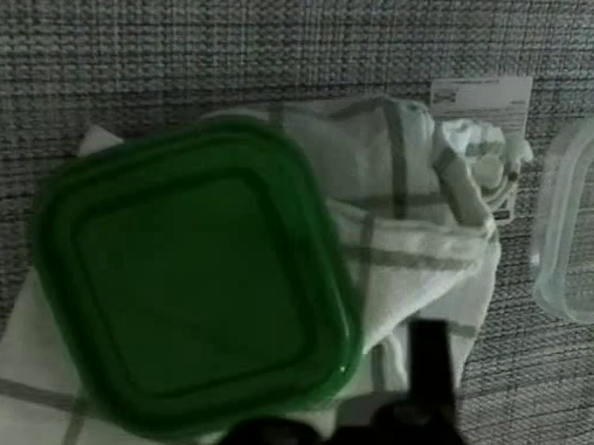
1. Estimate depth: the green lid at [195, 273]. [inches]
9.2
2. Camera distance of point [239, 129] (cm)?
22.9
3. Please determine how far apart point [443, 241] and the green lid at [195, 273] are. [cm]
7.9
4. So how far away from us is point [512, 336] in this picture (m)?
0.370
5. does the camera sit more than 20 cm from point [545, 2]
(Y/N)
Y
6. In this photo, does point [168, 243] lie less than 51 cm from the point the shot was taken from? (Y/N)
Y
